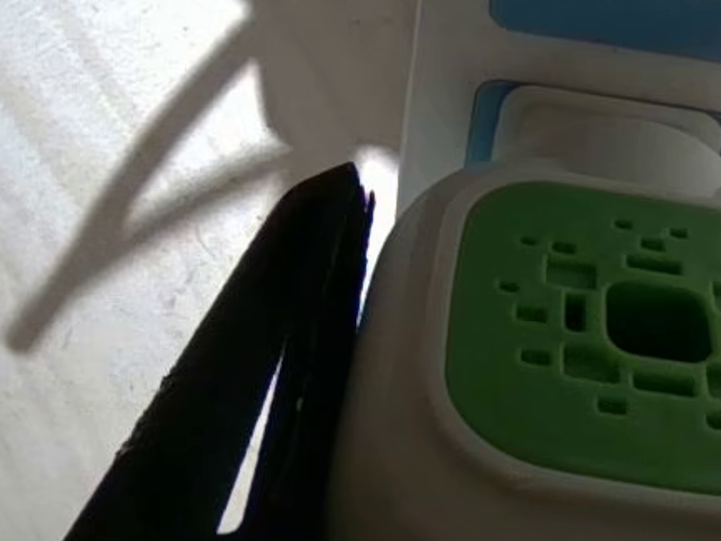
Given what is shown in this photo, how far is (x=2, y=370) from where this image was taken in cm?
26.0

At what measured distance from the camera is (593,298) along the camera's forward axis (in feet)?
0.274

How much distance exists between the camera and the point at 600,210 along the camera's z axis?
0.299ft

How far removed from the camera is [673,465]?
73mm

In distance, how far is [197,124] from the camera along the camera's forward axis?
0.670 feet

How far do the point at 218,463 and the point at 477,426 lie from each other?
21 millimetres

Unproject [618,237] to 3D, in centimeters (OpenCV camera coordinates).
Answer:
(2.2, -0.3, 8.9)

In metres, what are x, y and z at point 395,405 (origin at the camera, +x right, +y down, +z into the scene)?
(0.003, 0.010, 0.079)

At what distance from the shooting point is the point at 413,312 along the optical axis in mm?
85

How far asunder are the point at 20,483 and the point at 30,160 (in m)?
0.103

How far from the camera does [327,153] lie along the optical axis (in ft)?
0.659

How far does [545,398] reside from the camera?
77 mm

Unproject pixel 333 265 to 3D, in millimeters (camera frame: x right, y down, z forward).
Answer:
(-2, -1, 104)

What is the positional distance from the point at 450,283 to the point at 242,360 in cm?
1.9

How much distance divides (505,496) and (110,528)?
0.028 m

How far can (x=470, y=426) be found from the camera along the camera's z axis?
76 mm
